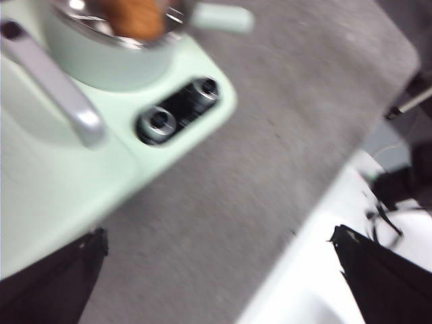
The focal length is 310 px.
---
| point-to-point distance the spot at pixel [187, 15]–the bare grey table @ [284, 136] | 10.2 inches. |
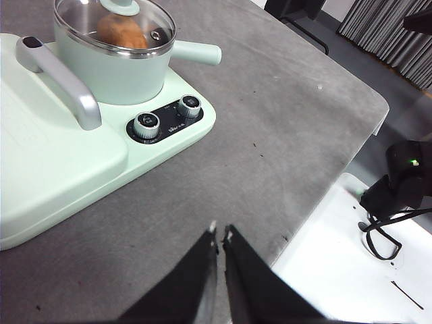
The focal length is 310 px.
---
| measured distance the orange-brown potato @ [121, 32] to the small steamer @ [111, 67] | 2.4 inches. |
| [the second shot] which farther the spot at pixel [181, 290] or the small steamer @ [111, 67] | The small steamer @ [111, 67]. |
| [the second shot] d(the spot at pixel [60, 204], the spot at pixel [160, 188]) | 5.8 inches. |
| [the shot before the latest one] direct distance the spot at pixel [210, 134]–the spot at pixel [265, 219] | 5.8 inches. |
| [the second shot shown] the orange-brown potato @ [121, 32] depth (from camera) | 16.1 inches. |
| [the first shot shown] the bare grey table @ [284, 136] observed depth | 20.1 inches. |
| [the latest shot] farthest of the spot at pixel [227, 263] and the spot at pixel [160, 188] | The spot at pixel [160, 188]. |
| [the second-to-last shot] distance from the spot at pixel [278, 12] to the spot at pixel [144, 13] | 15.0 inches. |
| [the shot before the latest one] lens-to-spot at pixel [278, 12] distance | 24.1 inches. |
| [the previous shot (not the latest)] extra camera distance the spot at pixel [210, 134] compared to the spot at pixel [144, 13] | 5.4 inches. |
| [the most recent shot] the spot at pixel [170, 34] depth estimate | 16.9 inches. |
